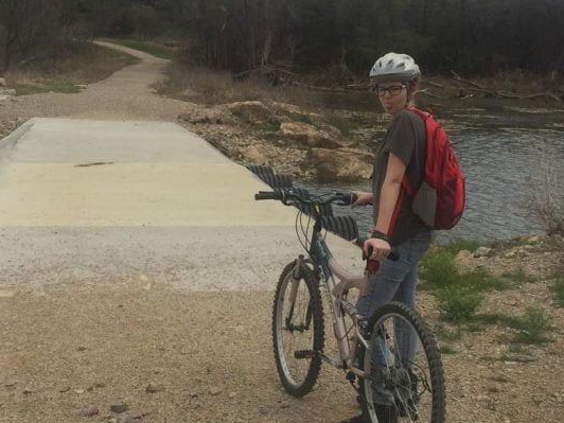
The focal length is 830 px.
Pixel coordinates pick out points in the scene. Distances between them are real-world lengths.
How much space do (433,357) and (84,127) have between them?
641 inches

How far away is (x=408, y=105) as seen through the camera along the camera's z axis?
3.89m

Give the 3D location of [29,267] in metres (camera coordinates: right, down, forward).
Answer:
(-2.26, 0.50, 7.48)

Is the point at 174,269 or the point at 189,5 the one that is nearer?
the point at 174,269

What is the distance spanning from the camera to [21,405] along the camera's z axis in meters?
4.62

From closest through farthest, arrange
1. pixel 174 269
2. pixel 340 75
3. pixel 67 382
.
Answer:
pixel 67 382 < pixel 174 269 < pixel 340 75

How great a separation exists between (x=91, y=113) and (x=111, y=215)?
41.2ft

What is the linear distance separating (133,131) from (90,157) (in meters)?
4.08

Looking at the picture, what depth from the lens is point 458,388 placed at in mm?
4867

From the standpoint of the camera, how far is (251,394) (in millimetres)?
4800

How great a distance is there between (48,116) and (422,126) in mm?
19003

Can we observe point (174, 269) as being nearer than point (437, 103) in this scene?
Yes

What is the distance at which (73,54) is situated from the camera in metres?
46.1

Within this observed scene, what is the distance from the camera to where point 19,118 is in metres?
21.1

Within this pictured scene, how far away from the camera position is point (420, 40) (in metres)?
50.6

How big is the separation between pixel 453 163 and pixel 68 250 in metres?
5.16

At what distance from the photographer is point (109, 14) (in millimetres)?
61039

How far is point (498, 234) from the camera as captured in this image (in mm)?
12402

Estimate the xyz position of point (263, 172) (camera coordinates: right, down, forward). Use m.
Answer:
(-0.33, -0.70, 14.73)

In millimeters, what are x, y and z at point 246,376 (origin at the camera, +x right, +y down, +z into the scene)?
(-214, 994, 5072)

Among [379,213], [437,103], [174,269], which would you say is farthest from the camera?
[437,103]

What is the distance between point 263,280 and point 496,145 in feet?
58.3
